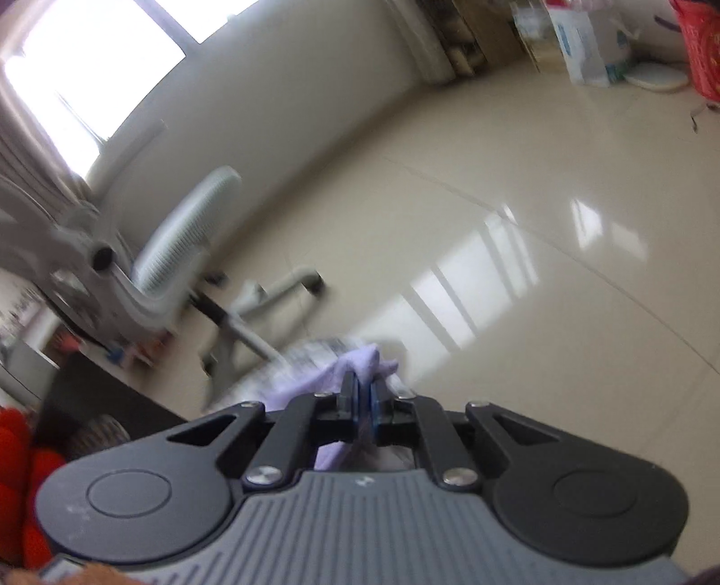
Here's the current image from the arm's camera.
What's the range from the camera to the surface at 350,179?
around 5.0 ft
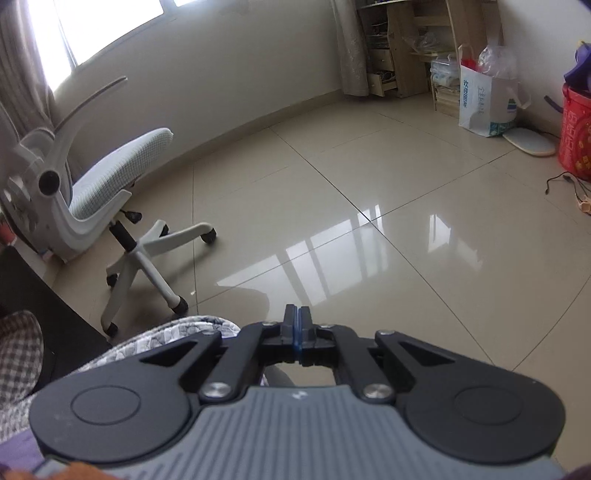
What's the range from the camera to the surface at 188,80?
around 4.8 ft
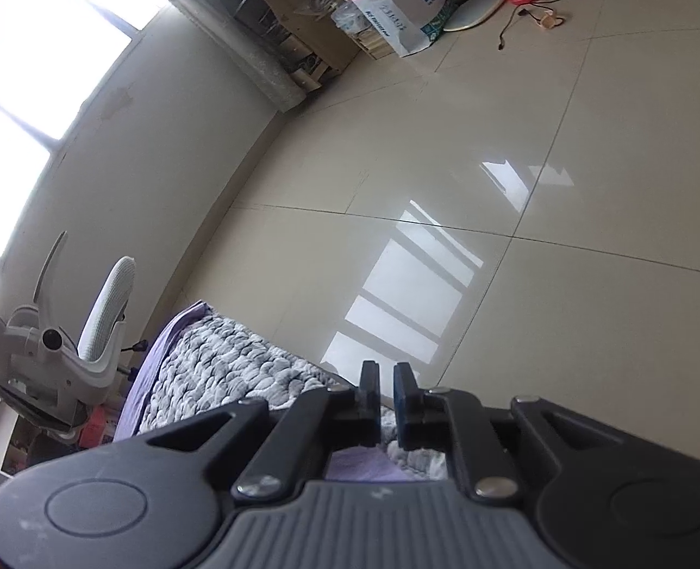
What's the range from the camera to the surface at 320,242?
around 4.0 ft
